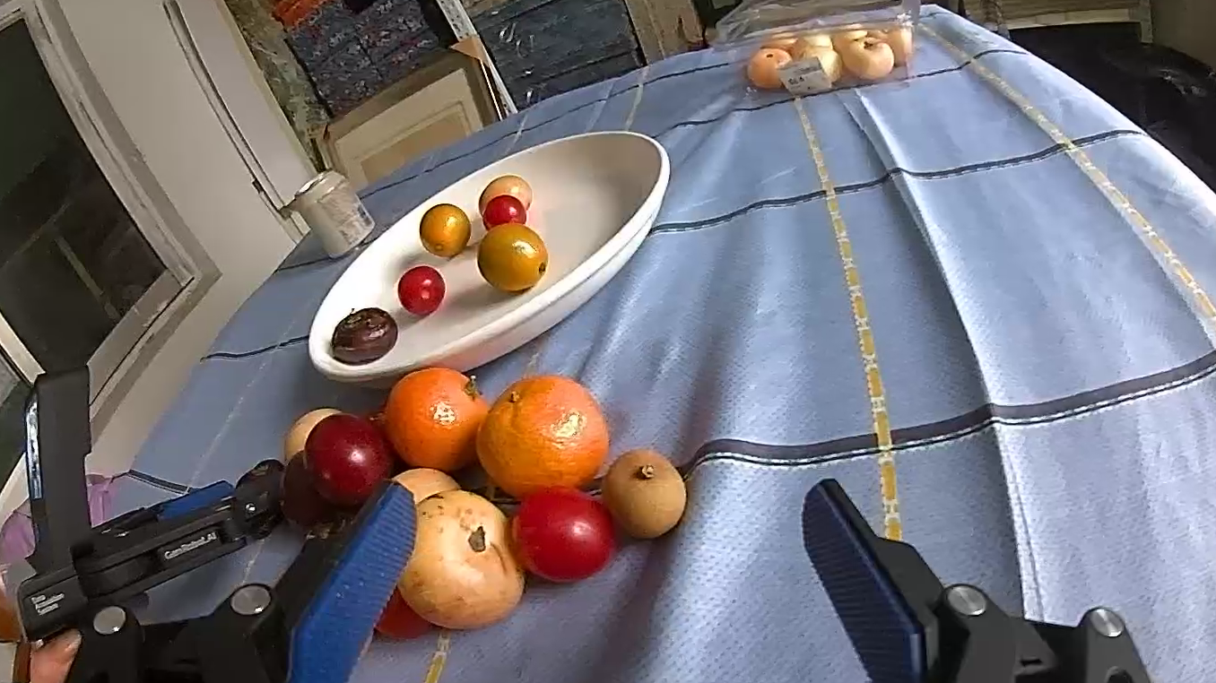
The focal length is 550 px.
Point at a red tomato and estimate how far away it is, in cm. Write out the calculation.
Position in the image: (563, 534)
Edge pixels: (513, 535), (616, 535)
Size in pixels = 616 - 513 = 103 px
Actual size ≈ 3.2 cm
Depth = focal length * actual size / size in pixels = 550 * 3.2 / 103 = 17.1 cm
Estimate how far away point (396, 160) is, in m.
1.45
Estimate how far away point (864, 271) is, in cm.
22.1
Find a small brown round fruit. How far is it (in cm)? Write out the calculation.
Position in the image: (643, 489)
Edge pixels: (620, 456), (669, 530)
Size in pixels = sqrt((669 - 620)^2 + (530 - 456)^2) = 89 px
Actual size ≈ 2.7 cm
Depth = focal length * actual size / size in pixels = 550 * 2.7 / 89 = 16.7 cm
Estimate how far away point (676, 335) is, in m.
0.24
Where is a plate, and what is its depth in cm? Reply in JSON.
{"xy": [598, 186], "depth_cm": 37.3}
